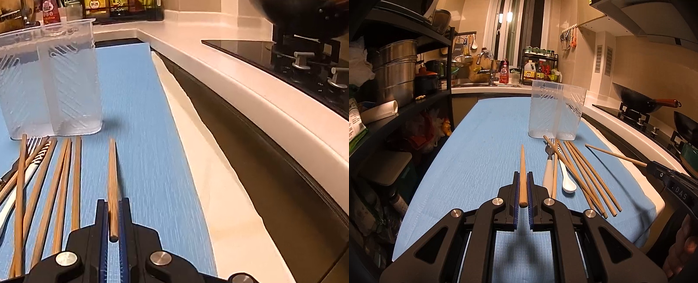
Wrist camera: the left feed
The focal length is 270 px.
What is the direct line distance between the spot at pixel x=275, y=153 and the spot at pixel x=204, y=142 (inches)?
My estimate is 3.7 inches.
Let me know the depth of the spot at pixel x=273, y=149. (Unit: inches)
Its depth is about 12.6 inches.
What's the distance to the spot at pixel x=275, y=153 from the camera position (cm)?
31.5 centimetres from the camera.
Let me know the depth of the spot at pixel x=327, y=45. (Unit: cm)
Approximately 54.9 centimetres.
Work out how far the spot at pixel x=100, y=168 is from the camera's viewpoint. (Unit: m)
0.284 metres.
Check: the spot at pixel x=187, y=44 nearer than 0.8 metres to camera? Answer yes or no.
yes
